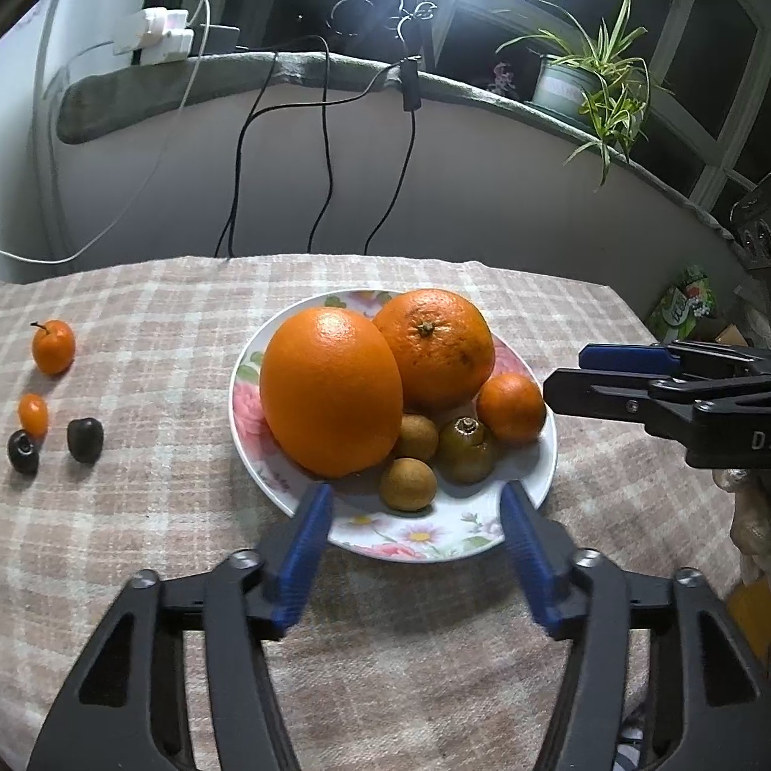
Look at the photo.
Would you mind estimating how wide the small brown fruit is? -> Just about 2.6 cm.
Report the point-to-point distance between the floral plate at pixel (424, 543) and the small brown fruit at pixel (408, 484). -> Roughly 2.8 cm in a straight line.
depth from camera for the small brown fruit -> The camera is 15.8 cm from the small brown fruit.
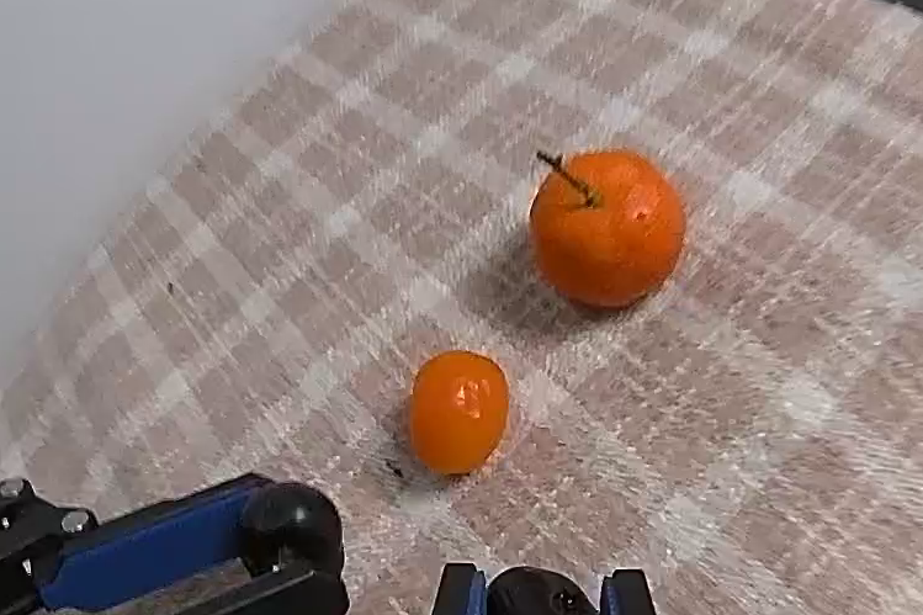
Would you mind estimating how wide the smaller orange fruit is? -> Just about 2.4 cm.
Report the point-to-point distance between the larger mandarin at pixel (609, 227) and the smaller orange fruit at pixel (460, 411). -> Roughly 5.3 cm in a straight line.
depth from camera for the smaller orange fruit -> The camera is 17.0 cm from the smaller orange fruit.
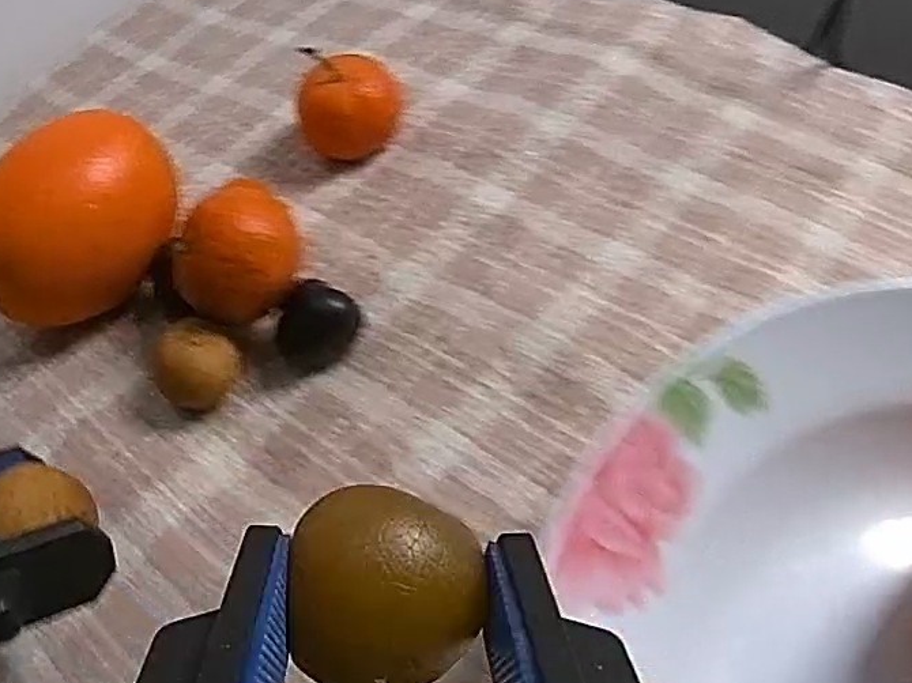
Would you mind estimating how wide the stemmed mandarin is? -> Just about 3.9 cm.
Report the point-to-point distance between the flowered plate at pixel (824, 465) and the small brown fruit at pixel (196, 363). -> Roughly 17.3 cm in a straight line.
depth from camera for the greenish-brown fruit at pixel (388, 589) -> The camera is 11.2 cm from the greenish-brown fruit at pixel (388, 589).
